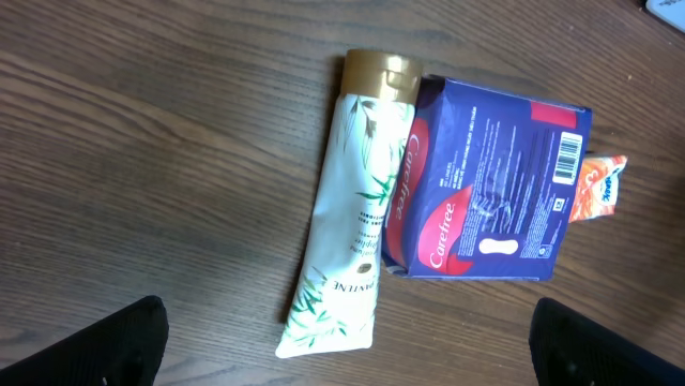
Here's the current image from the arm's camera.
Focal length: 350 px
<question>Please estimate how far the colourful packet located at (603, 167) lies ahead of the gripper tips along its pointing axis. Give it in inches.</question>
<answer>To be level with the colourful packet located at (603, 167), the gripper must still advance 7.0 in.</answer>
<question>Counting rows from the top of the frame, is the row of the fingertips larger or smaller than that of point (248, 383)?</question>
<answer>The row number is smaller for the fingertips.</answer>
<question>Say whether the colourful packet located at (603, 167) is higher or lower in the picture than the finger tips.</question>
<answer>The colourful packet located at (603, 167) is higher in the picture.</answer>
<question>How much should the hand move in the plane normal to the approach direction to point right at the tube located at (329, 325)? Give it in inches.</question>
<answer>To center the tube located at (329, 325) on the tool axis, the gripper moves 0.4 in left and 4.4 in down.</answer>
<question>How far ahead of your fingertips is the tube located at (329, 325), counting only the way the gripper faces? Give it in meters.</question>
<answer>Measured along the approach axis, the fingertips are short of the tube located at (329, 325) by 0.102 m.</answer>
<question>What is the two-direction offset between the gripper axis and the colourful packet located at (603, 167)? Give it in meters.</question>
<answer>Aligning the claw with the colourful packet located at (603, 167) in the tool frame takes 0.201 m right and 0.027 m down.</answer>
